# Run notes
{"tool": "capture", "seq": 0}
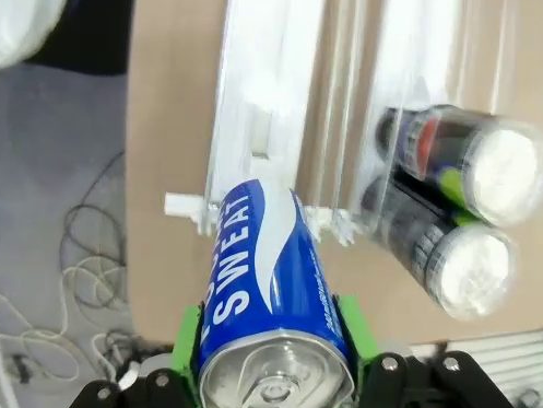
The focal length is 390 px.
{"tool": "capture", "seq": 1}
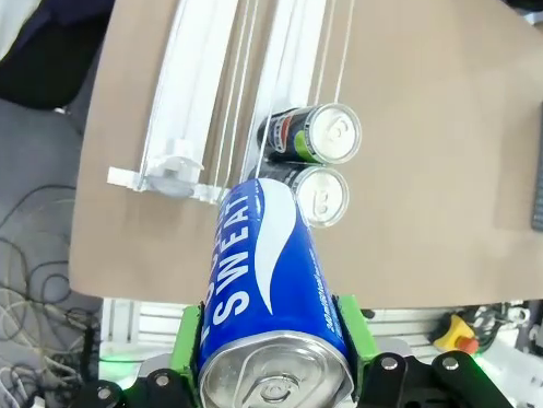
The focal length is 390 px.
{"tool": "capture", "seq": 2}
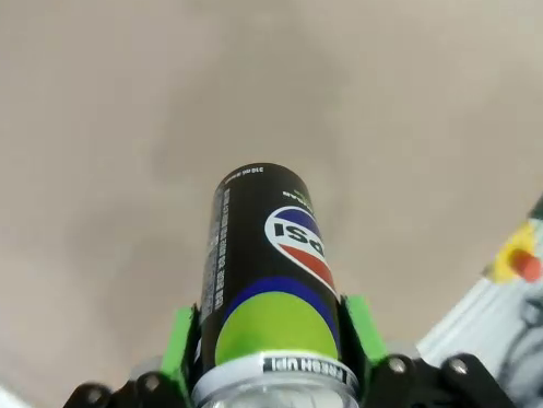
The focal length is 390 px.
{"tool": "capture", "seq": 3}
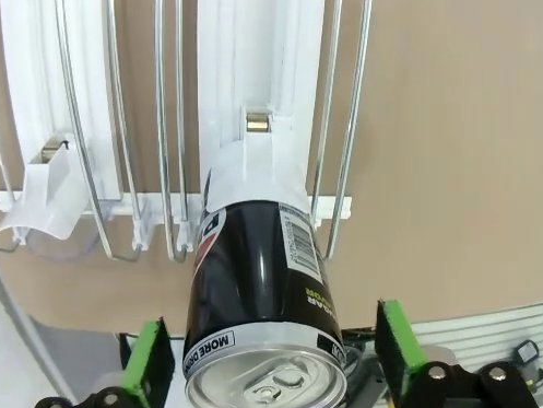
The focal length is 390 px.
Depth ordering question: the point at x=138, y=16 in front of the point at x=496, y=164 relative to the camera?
Yes.

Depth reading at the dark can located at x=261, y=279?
About 12.4 cm.

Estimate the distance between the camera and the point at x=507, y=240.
About 29.2 cm.

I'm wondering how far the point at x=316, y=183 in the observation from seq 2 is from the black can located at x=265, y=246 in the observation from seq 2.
About 19.3 cm.

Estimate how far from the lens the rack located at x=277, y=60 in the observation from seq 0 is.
About 28.4 cm.

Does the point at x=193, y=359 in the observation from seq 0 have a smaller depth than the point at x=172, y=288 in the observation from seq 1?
Yes.

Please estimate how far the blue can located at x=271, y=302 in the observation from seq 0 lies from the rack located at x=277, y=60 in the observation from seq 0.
About 21.7 cm.

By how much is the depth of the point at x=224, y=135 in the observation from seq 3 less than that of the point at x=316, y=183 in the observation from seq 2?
10.9 cm.

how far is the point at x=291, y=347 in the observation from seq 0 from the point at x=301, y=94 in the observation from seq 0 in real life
About 22.5 cm.

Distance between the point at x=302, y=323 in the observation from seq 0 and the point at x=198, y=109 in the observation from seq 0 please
About 22.4 cm.

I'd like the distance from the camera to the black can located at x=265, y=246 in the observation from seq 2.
About 14.4 cm.

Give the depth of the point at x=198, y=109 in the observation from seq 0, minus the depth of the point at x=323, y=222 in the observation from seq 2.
-4.6 cm.

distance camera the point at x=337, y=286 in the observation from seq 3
About 30.4 cm.

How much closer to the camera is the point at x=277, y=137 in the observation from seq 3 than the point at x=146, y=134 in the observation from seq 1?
20.2 cm.

